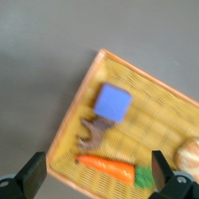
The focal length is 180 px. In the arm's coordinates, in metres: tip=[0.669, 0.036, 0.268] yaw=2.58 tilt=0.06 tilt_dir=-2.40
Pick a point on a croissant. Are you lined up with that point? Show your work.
Croissant: pixel (194, 157)
Going straight down, the gripper lands at: (103, 112)
Gap right in the picture ≈ 0.198 m
Gap up in the picture ≈ -0.110 m
Picture right, in the arm's axes = (cos(yaw), sin(yaw)) = (cos(2.58), sin(2.58)) = (-0.846, 0.533)
Picture up, in the arm's axes = (-sin(yaw), cos(yaw)) = (-0.533, -0.846)
Move = gap right · picture right + gap up · picture up = 0.198 · (-0.846, 0.533) + (-0.110) · (-0.533, -0.846) = (-0.109, 0.199) m
Goal = tip + move = (0.669, 0.036) + (-0.109, 0.199) = (0.560, 0.235) m
Length of the move = √((-0.109)² + 0.199²) = 0.227 m
Lined up (within 0.02 m)? 0.227 ≥ 0.02, so no
